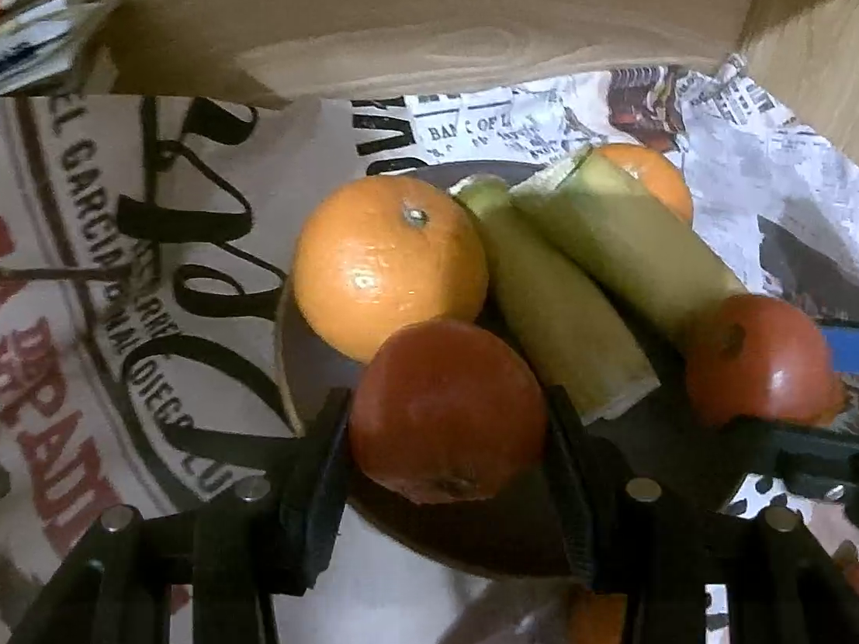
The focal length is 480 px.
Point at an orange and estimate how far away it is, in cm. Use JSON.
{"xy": [391, 254], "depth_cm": 13.8}
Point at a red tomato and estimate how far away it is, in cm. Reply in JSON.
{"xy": [757, 359], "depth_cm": 10.9}
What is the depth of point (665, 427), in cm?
16.1
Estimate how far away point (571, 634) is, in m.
0.104
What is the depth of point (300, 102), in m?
0.236
